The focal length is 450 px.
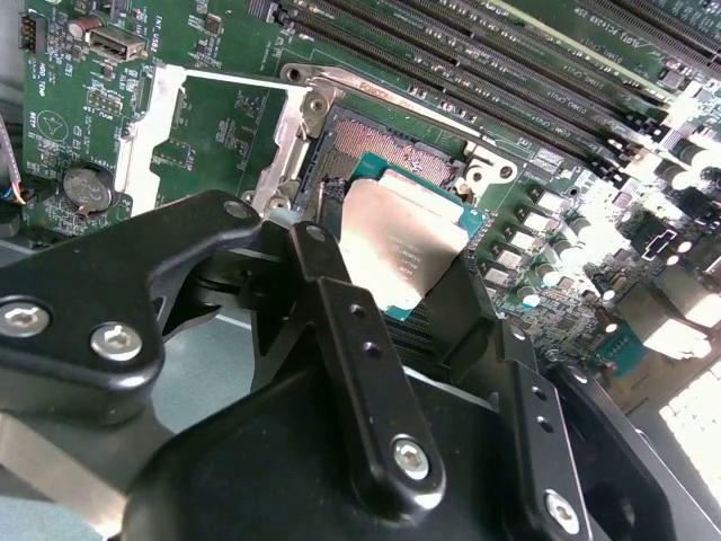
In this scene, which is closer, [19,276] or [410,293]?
[19,276]

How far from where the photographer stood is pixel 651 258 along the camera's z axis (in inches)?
7.54

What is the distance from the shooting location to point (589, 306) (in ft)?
0.736

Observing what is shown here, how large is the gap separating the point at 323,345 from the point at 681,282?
192 millimetres

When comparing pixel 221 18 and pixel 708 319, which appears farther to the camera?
pixel 708 319

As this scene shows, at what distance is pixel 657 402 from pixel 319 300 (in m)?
0.205

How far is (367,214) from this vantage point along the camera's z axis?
146mm

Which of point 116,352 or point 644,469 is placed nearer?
point 116,352

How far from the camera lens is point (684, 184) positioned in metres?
0.180

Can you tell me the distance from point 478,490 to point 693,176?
174mm

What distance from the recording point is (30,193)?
18.5 cm

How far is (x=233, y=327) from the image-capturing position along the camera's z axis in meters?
0.224

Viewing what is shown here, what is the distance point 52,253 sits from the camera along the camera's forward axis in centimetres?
7.1

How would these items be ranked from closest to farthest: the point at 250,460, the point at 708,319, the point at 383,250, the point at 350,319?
the point at 250,460, the point at 350,319, the point at 383,250, the point at 708,319

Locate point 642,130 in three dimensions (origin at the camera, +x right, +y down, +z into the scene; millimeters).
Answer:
(104, -51, 162)

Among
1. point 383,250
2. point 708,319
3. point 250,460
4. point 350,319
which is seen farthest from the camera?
point 708,319

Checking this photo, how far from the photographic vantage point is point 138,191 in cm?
13.6

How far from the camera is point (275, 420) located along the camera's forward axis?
0.066m

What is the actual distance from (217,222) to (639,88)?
147mm

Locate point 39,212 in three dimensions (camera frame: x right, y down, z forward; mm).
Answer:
(-148, -26, 204)

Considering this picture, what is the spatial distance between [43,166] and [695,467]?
308 millimetres

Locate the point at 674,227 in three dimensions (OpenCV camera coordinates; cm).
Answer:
(13.8, -1.8, 19.3)

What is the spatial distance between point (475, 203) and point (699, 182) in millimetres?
95
